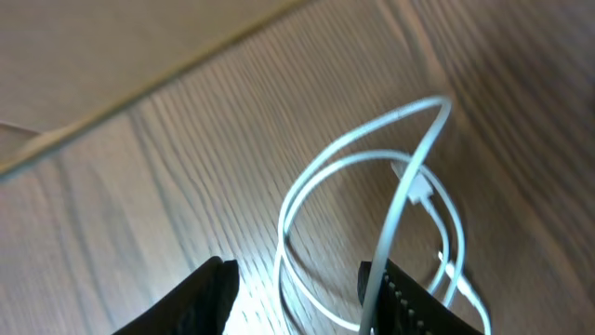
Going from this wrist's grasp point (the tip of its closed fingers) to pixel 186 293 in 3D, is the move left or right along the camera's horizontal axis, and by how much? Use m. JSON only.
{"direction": "left", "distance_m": 0.025}

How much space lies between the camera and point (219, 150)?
0.664ft

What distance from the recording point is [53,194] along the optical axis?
22.0 centimetres

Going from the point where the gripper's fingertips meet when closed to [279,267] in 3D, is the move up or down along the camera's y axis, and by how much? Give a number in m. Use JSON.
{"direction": "down", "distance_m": 0.027}

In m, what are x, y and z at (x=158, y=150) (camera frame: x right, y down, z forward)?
(-0.098, -0.012, 0.210)

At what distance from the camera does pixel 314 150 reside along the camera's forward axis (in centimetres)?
19.2

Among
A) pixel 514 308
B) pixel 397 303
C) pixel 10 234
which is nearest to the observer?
pixel 397 303

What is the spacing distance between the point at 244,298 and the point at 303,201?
0.230ft

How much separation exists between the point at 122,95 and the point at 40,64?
0.05 metres

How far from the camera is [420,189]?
0.18 metres

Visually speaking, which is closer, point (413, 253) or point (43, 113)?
point (413, 253)

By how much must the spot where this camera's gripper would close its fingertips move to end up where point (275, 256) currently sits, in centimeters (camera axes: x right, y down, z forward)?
(-1.4, 2.1, 9.2)

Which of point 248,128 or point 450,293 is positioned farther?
point 248,128

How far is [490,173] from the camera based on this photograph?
6.80 inches

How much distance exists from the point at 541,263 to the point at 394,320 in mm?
138

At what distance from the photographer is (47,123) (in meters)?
0.20

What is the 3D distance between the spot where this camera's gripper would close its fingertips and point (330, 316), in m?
0.10

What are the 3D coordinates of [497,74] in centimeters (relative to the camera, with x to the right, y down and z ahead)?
(11.9, -5.6, 17.9)

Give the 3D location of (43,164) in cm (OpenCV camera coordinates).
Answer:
(-19.3, -0.3, 22.5)

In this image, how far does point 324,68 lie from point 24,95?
0.18m

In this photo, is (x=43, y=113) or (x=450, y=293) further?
(x=43, y=113)

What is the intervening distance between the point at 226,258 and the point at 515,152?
0.604 ft

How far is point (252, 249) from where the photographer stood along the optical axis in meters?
0.19

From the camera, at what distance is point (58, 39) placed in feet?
0.50

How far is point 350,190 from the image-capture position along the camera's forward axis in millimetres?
185

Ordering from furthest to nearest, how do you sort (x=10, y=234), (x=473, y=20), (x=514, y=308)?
(x=10, y=234) > (x=473, y=20) > (x=514, y=308)

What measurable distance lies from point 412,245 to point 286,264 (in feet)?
0.25
